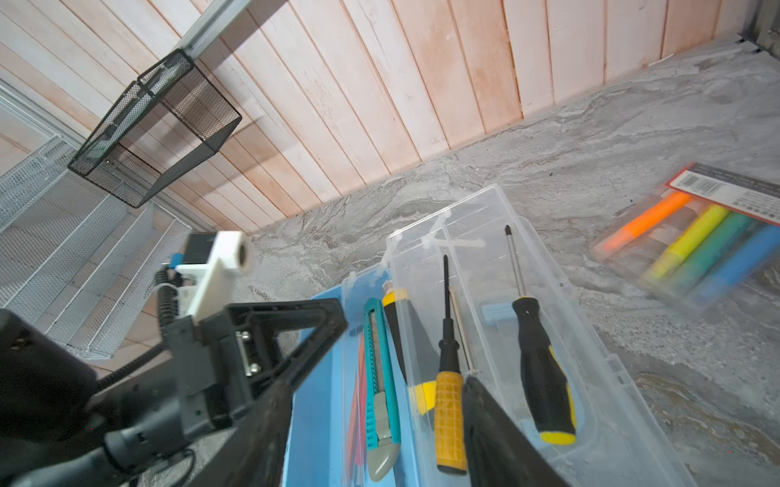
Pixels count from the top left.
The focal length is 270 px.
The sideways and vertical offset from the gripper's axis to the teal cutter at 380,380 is 1 cm to the right and 15 cm down.
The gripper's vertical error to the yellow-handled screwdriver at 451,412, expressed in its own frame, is 9 cm down.
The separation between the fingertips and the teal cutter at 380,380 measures 19 cm.
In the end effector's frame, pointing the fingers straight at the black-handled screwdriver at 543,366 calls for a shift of 11 cm to the right and 5 cm down.
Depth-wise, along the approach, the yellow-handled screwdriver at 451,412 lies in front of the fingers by 5 cm.
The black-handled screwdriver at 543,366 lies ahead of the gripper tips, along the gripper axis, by 5 cm.
